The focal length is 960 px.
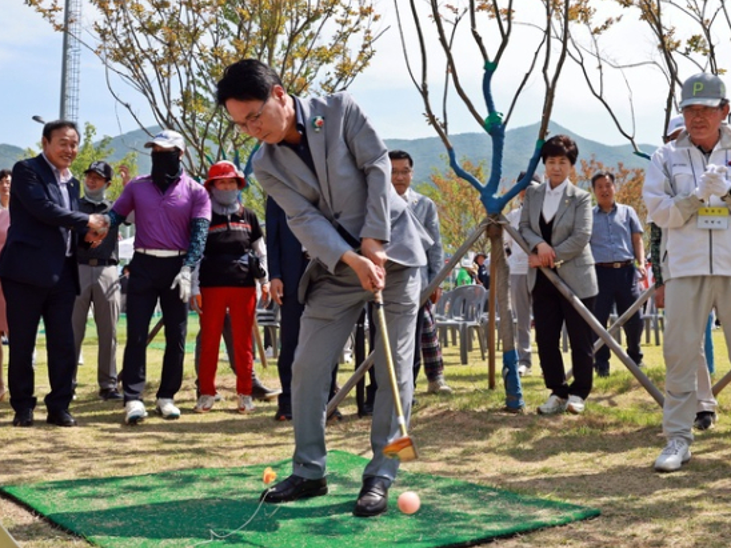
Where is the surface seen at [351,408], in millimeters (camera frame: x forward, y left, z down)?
(7625, 111, 1065)

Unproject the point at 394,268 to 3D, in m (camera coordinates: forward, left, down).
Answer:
(4.41, -0.13, -0.02)

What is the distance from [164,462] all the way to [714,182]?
11.0 feet

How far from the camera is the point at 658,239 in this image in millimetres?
6000

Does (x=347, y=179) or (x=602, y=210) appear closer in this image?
(x=347, y=179)

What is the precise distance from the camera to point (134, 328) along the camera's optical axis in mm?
6880

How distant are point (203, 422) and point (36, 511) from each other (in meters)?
2.92

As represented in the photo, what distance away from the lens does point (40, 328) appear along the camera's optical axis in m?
18.0

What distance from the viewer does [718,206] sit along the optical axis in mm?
5145

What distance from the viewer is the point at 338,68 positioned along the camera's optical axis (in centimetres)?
1118

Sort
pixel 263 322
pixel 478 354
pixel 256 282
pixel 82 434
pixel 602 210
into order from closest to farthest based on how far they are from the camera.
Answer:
1. pixel 82 434
2. pixel 256 282
3. pixel 602 210
4. pixel 263 322
5. pixel 478 354

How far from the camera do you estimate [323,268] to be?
443 centimetres

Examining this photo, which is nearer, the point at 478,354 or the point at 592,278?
the point at 592,278

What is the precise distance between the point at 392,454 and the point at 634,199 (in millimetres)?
33885

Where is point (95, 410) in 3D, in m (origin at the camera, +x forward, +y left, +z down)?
(7.60, 2.14, 1.08)

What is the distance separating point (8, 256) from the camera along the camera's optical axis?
255 inches

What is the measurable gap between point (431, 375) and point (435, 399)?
2.24ft

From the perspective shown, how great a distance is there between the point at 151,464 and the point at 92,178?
3.42 meters

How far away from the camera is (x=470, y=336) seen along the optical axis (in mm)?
14435

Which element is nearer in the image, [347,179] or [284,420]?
[347,179]

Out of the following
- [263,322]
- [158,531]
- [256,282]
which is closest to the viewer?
[158,531]

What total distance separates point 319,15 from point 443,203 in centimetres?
2806

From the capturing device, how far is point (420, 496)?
178 inches
